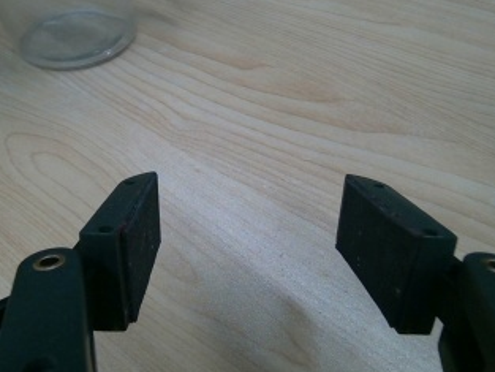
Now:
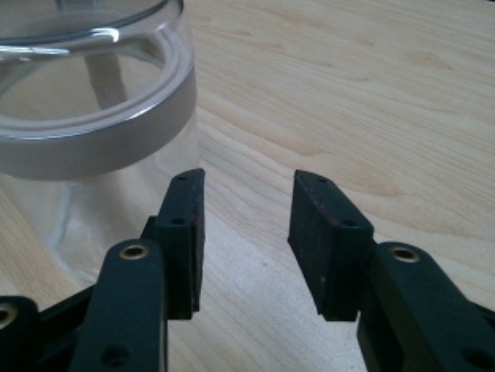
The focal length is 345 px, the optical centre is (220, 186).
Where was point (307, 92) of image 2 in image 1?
[251, 12]
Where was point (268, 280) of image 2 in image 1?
[200, 184]
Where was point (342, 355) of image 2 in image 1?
[272, 245]
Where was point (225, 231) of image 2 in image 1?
[158, 143]
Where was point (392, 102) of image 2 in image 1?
[339, 17]
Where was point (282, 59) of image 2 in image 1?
out of view
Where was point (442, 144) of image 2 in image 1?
[385, 53]
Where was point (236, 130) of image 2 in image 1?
[174, 50]
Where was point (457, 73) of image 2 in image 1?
out of view
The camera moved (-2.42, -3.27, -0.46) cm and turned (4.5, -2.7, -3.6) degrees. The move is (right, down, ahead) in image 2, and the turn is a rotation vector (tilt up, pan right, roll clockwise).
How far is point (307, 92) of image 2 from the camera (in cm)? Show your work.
Match in image 1: (251, 12)
Lens distortion: small
With the camera's turn undone = (251, 12) rotated by (-4.5, 2.7, 3.6) degrees = (276, 47)
Disparity in y = 47 − 92 = -45 px
Pixels from centre = 47 − 186 = -139 px
Depth = (focal length × move down − pixels from centre × move ahead) / disparity = (345 × (-3.27) − (-139) × (-0.46)) / (-45) = (-1128.15 − 63.94) / (-45) = -1192.09 / (-45) = 26.5 cm
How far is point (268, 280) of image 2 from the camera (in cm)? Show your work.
Match in image 1: (200, 184)
Lens distortion: small
With the camera's turn undone = (200, 184) rotated by (-4.5, 2.7, 3.6) degrees = (216, 210)
Disparity in y = 210 − 280 = -70 px
Pixels from centre = 210 − 186 = 24 px
Depth = (focal length × move down − pixels from centre × move ahead) / disparity = (345 × (-3.27) − 24 × (-0.46)) / (-70) = (-1128.15 − (-11.04)) / (-70) = -1117.11 / (-70) = 16.0 cm
